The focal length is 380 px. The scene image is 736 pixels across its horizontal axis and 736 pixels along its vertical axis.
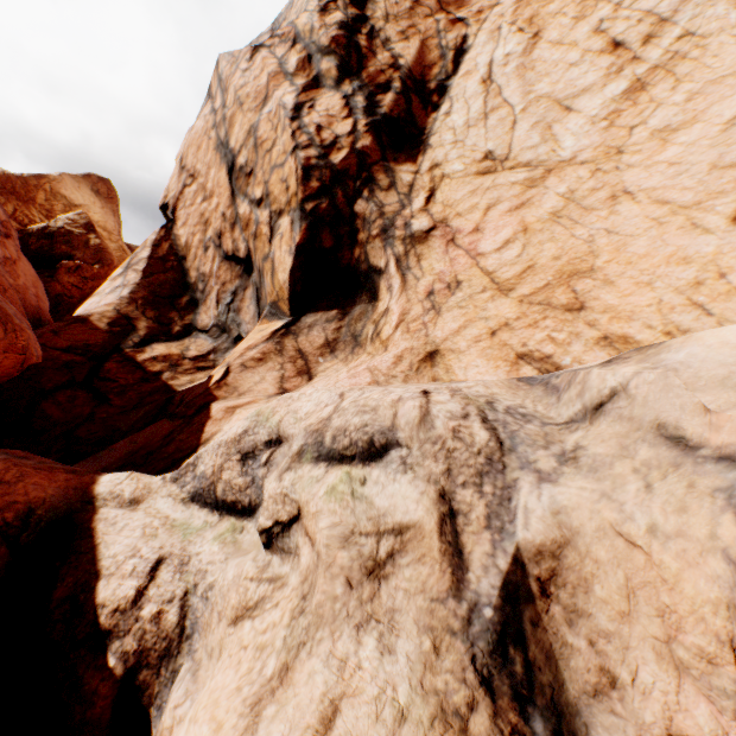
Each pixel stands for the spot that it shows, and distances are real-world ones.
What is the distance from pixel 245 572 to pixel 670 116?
42.7 feet

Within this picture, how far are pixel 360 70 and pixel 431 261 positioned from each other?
9.19m

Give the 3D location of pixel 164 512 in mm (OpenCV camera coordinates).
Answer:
(-3202, 2264, 5991)

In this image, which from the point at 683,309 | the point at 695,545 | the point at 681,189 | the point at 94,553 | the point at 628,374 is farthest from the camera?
the point at 681,189

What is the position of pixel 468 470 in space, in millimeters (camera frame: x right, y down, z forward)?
(752, 767, 2858)

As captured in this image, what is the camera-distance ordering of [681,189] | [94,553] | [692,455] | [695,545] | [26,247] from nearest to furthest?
1. [695,545]
2. [692,455]
3. [94,553]
4. [681,189]
5. [26,247]

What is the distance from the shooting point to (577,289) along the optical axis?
8020mm

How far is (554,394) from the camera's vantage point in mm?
3269

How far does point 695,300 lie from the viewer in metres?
6.69

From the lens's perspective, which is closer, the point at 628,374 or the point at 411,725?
the point at 411,725

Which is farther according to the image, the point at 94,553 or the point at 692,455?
the point at 94,553

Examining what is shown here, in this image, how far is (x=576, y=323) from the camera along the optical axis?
762cm

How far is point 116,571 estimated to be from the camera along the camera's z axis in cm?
495

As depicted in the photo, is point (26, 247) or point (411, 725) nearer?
point (411, 725)

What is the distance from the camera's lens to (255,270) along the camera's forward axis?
1528cm

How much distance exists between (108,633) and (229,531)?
1.64 m

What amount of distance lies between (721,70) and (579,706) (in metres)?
13.4

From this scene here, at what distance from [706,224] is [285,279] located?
10.7m

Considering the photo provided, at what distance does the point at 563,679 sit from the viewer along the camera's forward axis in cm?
220

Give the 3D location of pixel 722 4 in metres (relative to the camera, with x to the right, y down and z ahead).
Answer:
(9.24, -9.50, 9.84)

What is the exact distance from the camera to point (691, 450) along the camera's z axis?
1.89m

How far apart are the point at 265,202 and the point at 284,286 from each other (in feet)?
12.9

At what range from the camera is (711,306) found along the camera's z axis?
6.50 meters
